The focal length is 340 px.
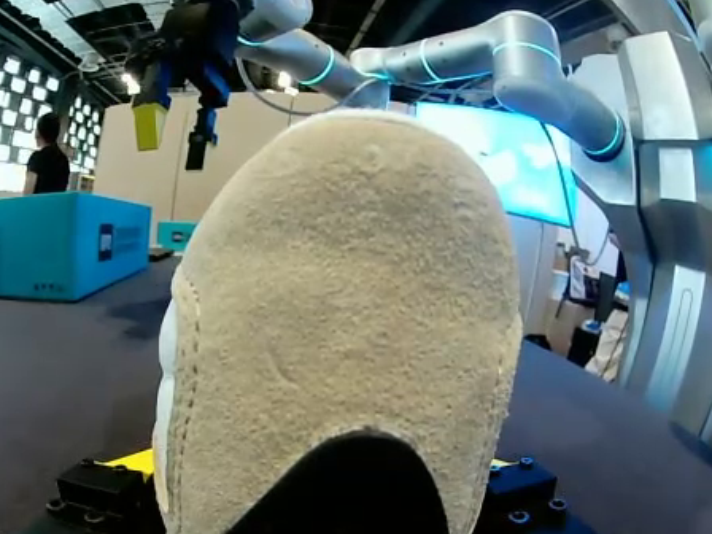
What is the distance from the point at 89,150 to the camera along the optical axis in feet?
14.13

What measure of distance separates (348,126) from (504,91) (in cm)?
52.4

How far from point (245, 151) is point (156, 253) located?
157.6cm

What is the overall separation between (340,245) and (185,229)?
70.39 inches

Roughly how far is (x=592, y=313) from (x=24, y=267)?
3.25 m

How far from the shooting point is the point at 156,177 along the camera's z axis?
6.924ft

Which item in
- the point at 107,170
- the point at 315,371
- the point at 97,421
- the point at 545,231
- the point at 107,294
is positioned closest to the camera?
the point at 315,371

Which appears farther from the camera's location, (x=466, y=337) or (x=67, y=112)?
(x=67, y=112)

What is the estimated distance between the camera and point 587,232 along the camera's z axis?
2.54m

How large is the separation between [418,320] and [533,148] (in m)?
2.09

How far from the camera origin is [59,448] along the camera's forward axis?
91mm

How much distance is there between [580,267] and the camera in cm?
257.3

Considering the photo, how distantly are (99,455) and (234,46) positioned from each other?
0.38m

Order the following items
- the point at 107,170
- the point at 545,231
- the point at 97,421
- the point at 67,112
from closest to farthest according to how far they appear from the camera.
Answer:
the point at 97,421 → the point at 107,170 → the point at 545,231 → the point at 67,112

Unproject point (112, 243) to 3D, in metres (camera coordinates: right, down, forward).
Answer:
(-0.371, -0.050, 0.421)

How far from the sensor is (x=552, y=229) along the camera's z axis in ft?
8.76

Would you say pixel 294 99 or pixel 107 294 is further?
pixel 294 99

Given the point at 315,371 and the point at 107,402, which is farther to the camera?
the point at 107,402

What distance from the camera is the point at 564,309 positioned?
2549 millimetres

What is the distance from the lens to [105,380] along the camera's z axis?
0.537 ft

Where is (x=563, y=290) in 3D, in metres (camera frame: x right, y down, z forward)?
(1.923, 0.132, 2.680)

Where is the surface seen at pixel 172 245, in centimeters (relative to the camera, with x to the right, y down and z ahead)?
(-93.4, -13.7, 155.1)

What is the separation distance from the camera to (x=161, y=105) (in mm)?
210
